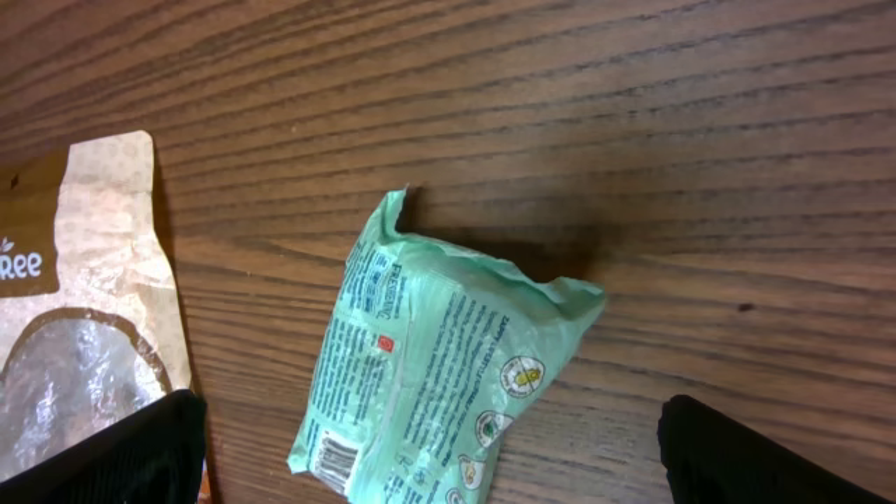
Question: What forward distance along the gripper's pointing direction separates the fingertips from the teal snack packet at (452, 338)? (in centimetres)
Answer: 3 cm

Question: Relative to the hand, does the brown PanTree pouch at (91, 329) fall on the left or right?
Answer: left

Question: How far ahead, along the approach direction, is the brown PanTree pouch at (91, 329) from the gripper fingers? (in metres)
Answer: 0.09 m

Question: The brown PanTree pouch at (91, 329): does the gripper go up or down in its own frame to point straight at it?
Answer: down

